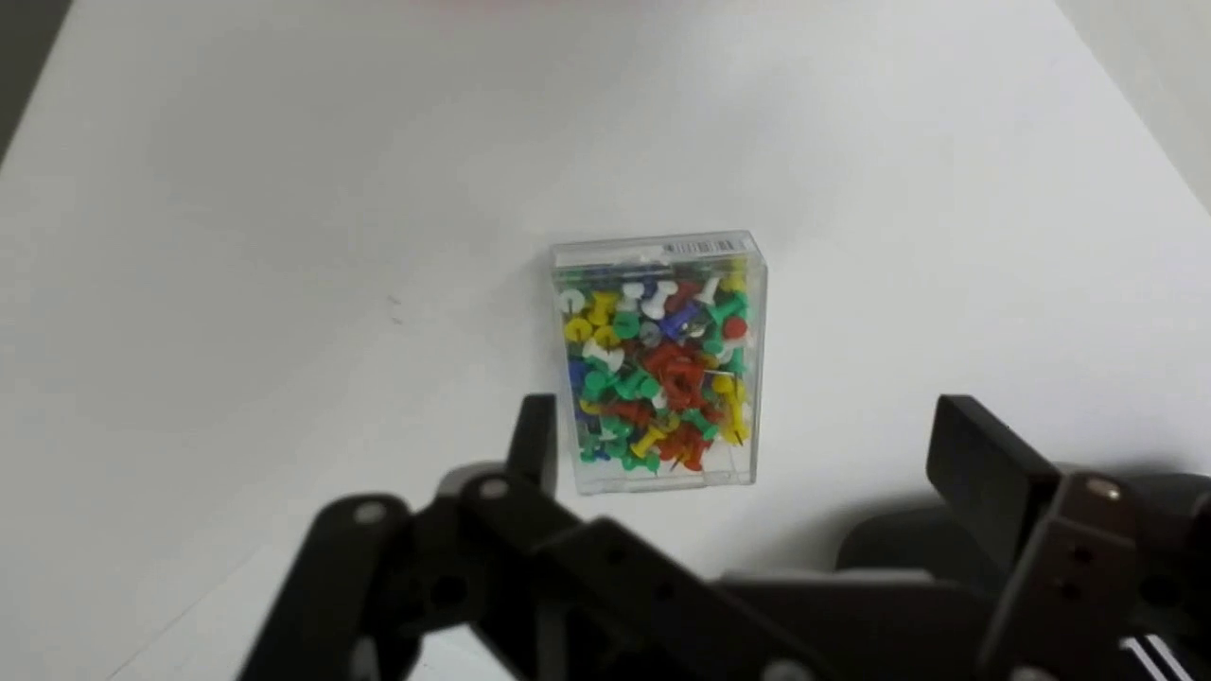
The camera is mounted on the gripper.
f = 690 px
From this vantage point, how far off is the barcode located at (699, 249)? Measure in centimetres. around 22.2 centimetres
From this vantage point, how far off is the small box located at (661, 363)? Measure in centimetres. around 23.1 centimetres
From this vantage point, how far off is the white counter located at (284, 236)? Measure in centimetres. around 22.7 centimetres
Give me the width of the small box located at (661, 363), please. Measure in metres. around 0.066 metres
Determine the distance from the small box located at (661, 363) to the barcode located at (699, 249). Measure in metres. around 0.040 metres
